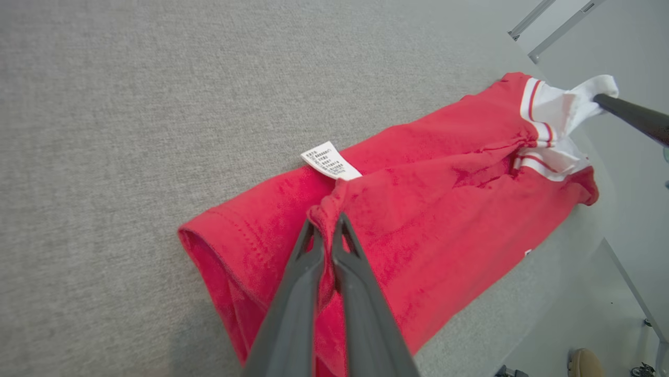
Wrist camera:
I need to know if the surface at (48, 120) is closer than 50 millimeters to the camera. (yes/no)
No
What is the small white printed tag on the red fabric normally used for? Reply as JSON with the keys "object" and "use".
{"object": "white printed tag", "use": "giving information about the item, such as care instructions"}
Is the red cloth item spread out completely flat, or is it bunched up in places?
Bunched up in places
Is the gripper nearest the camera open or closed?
Closed, pinching the fabric
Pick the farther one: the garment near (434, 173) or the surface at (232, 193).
The garment near (434, 173)
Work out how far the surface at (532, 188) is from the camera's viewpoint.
231 millimeters
